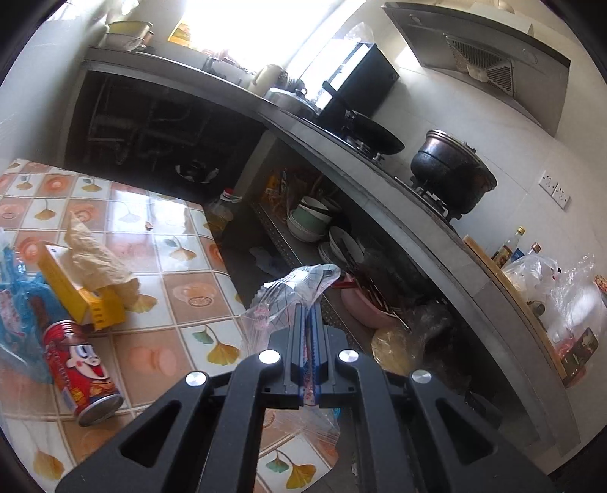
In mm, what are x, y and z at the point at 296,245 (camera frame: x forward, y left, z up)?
(920, 28, 40)

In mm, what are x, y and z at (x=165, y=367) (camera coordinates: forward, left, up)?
(225, 170, -138)

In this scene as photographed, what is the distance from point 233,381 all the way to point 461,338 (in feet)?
3.354

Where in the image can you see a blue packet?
(19, 303)

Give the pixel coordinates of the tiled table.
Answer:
(171, 273)

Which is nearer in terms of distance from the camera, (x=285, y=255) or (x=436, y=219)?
(x=436, y=219)

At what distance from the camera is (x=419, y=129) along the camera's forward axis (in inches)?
38.73

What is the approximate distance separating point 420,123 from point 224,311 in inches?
49.20

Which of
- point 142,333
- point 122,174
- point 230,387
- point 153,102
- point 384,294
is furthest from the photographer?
point 122,174

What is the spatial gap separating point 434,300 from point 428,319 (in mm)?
96

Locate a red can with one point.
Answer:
[82,370]

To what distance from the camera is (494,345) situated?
1.153 feet

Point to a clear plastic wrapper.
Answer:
(283, 300)

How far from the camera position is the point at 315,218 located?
2.999 feet

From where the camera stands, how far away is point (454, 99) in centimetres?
83.1

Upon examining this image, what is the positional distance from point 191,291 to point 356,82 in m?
1.234

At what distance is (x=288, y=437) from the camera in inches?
9.35

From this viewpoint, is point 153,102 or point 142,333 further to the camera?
point 153,102

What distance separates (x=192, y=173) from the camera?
109.9 cm

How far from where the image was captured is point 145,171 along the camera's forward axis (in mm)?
1147

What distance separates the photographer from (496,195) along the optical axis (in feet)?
2.512
